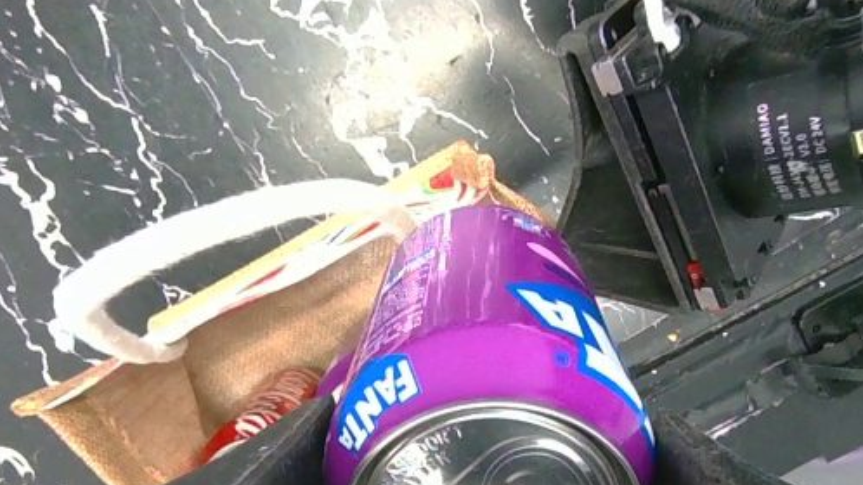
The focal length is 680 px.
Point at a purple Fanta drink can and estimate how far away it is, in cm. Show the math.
Position in the image: (491, 447)
Endpoints: (326, 468), (632, 387)
Size in the image = √((632 − 326)² + (468 − 387)²) = 317 px
Physical size ≈ 5.7 cm
Distance from the camera = focal length × physical size / size in the image = 680 × 5.7 / 317 = 12.2 cm
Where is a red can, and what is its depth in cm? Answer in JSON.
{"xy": [291, 387], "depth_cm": 38.0}
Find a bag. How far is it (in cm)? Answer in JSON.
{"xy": [137, 416], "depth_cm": 29.7}
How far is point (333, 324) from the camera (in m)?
0.422
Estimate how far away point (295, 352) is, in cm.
42.3
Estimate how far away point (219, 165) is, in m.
0.397
